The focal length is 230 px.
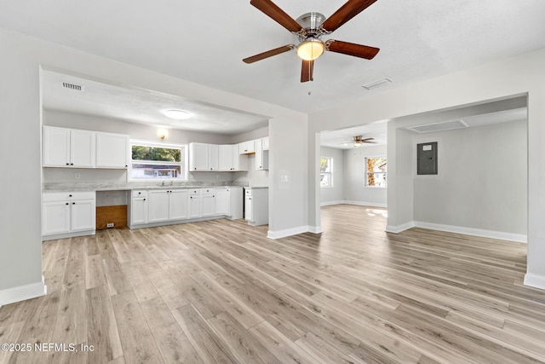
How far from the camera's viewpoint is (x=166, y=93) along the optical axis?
309 cm

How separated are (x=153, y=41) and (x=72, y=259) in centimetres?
326

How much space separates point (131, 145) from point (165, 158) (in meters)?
0.89

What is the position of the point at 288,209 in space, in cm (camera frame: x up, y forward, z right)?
(-57, 476, 33)

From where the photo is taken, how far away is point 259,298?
225 centimetres

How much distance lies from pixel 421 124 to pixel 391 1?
3.55 m

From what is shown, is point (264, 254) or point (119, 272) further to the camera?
point (264, 254)

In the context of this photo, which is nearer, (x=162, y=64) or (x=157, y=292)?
(x=157, y=292)

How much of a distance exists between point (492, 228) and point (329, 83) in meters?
4.46

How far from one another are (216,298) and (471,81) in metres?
4.01

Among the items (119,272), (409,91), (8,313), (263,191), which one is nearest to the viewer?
(8,313)

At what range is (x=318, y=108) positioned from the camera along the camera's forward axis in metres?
4.64

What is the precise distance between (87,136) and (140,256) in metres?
3.29

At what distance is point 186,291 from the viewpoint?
2416mm

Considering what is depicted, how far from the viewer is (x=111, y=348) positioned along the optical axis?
1.58 m

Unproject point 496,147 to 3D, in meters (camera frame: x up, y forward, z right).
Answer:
(0.69, 4.60, 4.53)

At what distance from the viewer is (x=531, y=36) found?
2275mm

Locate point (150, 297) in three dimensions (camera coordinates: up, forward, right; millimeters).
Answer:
(-1154, 2289, -1227)

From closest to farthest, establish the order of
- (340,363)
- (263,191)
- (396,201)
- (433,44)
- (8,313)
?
(340,363)
(8,313)
(433,44)
(396,201)
(263,191)

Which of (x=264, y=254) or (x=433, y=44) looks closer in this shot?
(x=433, y=44)

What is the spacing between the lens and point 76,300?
2230mm

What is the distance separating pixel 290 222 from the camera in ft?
15.7

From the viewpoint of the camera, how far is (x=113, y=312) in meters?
2.02
